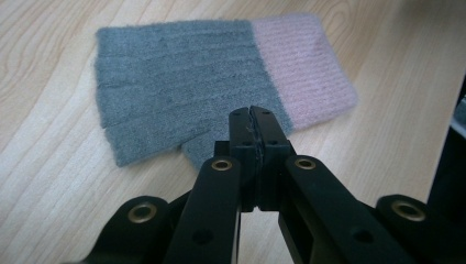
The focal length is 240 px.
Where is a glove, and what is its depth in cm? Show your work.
Location: (185, 70)
Endpoints: (97, 102), (348, 81)
Size in the image = √((348 − 97)² + (102 − 81)²) = 252 px
Actual size ≈ 15.6 cm
Distance = focal length × actual size / size in the image = 240 × 15.6 / 252 = 14.9 cm
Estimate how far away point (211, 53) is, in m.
0.156
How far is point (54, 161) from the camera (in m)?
0.133
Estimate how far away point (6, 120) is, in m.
0.134
